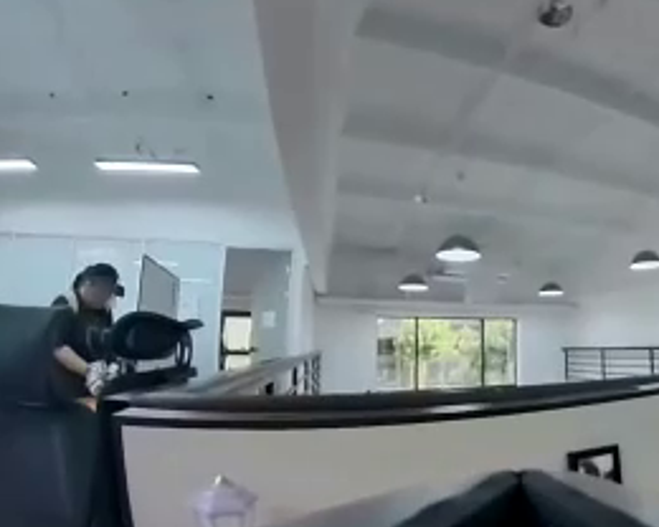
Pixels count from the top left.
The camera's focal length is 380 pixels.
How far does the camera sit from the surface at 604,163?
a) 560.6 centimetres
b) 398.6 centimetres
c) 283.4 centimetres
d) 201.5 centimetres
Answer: b)
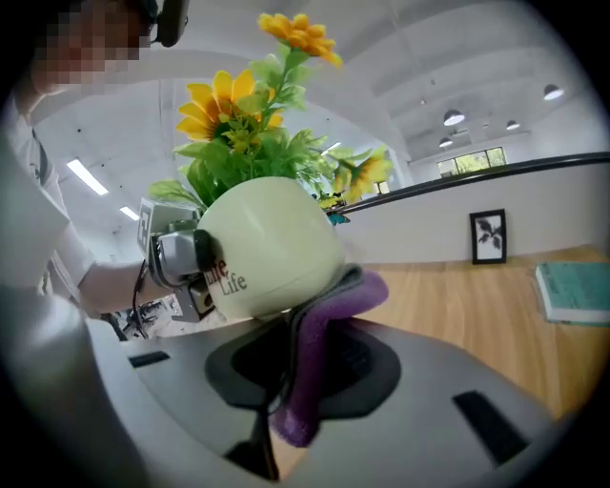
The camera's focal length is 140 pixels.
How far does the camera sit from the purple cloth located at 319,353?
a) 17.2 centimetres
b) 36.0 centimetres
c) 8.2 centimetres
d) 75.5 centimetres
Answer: c)
